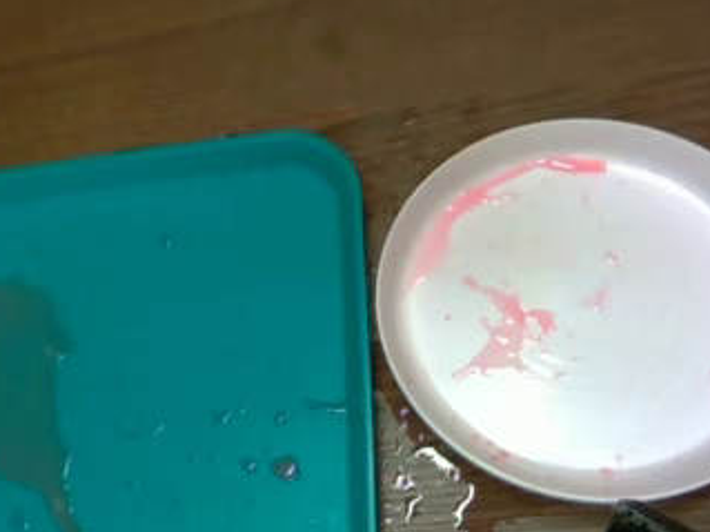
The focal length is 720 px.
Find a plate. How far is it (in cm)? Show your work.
Pixel: (595, 306)
Opposite edges: (598, 121), (598, 501)
Apparent size = 501 − 121 = 380 px
Real size ≈ 18.1 cm
Depth = focal length × real size ÷ apparent size = 720 × 18.1 ÷ 380 = 34.3 cm
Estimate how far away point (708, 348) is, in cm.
32.0
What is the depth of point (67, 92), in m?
0.50
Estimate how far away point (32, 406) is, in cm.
40.9
